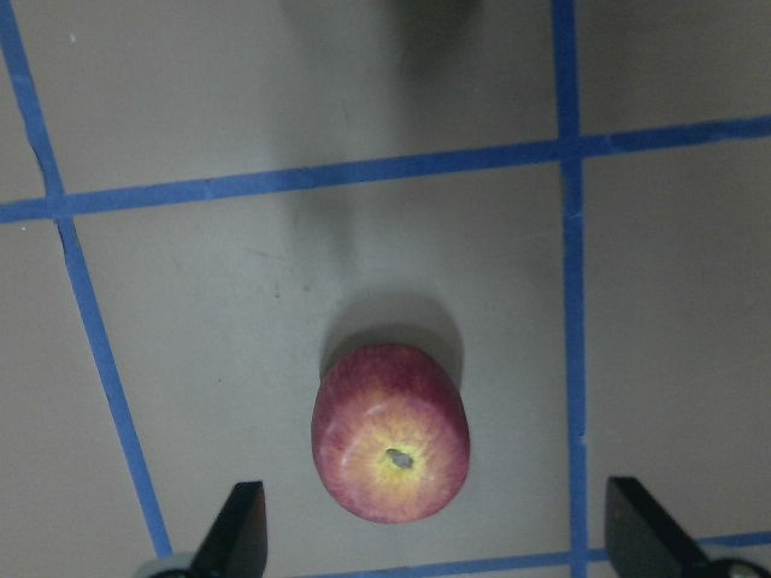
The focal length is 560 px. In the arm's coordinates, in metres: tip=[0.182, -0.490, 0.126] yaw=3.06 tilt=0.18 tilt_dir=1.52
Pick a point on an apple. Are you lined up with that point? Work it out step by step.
Apple: at (389, 428)
Spot straight below the gripper: (416, 366)
Offset right in the picture ≈ -0.012 m
Offset up in the picture ≈ -0.019 m
Picture right, in the arm's axes = (cos(yaw), sin(yaw)) = (cos(3.06), sin(3.06)) = (-0.997, 0.082)
Picture up, in the arm's axes = (-sin(yaw), cos(yaw)) = (-0.082, -0.997)
Move = offset right * picture right + offset up * picture up = -0.012 * (-0.997, 0.082) + (-0.019) * (-0.082, -0.997) = (0.014, 0.018) m
Goal = tip + move = (0.182, -0.490) + (0.014, 0.018) = (0.196, -0.472) m
Distance to move = sqrt(0.014^2 + 0.018^2) = 0.023 m
Lined up (within 0.02 m)? 0.023 >= 0.02, so no
